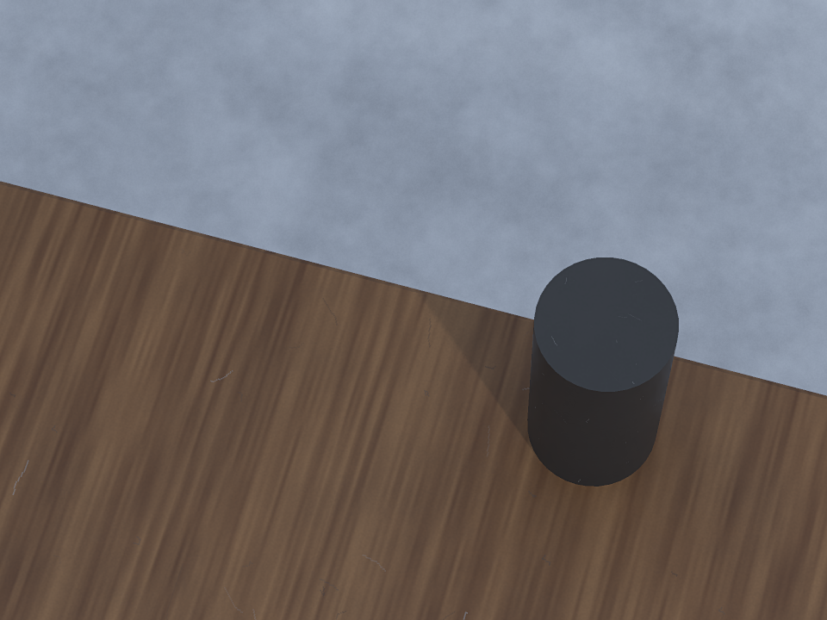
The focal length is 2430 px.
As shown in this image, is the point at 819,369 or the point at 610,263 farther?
the point at 819,369

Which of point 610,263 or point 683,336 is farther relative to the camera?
point 683,336

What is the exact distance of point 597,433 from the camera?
2.370ft

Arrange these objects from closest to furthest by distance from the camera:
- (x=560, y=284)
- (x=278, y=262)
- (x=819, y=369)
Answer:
(x=560, y=284), (x=278, y=262), (x=819, y=369)

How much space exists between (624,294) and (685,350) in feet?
3.27

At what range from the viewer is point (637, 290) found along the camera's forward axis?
2.295 ft

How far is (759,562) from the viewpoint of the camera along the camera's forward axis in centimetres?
76.0

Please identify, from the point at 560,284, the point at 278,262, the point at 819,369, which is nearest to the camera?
the point at 560,284

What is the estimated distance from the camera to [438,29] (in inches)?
70.24

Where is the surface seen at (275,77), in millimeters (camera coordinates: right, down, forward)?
(-101, -170, 1773)

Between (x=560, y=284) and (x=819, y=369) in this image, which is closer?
(x=560, y=284)

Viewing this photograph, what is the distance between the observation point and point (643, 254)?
5.624 feet

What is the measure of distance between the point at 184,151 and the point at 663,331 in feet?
3.58

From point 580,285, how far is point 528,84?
3.534 feet

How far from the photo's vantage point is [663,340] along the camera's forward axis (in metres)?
0.69

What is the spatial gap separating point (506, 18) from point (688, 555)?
106.6 centimetres

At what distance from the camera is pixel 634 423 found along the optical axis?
0.72 metres

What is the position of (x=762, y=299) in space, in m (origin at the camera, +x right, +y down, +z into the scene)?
(0.244, -0.008, 1.700)

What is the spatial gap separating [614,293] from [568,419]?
0.144 feet

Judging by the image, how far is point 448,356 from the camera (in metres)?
0.79

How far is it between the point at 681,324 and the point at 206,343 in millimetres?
938

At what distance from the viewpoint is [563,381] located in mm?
692

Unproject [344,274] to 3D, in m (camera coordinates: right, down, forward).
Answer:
(-0.023, -0.012, 0.799)
